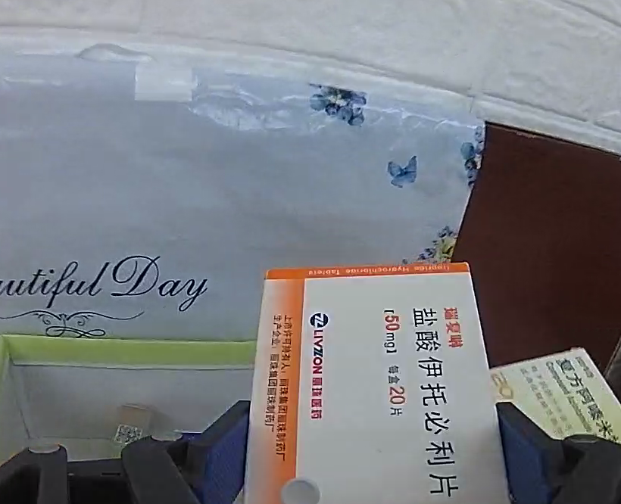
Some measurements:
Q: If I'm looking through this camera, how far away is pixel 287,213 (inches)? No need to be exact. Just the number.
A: 12
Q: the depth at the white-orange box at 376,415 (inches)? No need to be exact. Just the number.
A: 5
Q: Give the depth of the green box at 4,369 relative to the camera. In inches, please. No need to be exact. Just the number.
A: 12
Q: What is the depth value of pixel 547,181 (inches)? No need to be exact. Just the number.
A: 14
